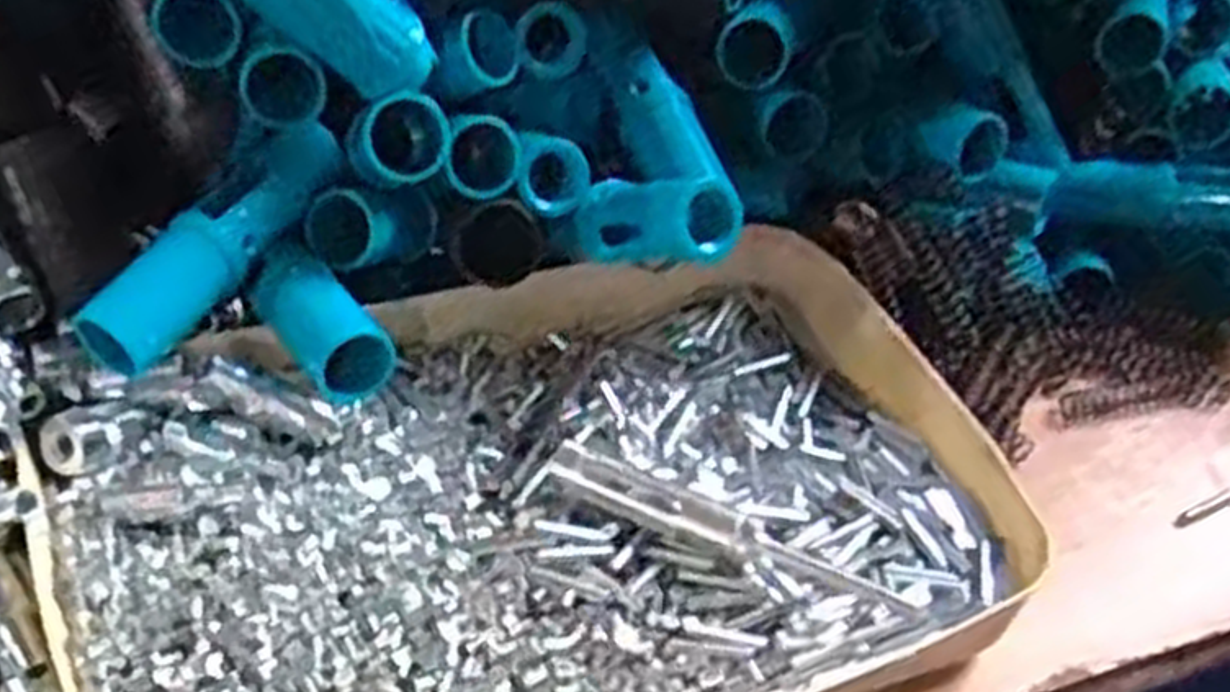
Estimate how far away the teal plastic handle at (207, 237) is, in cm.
45.7
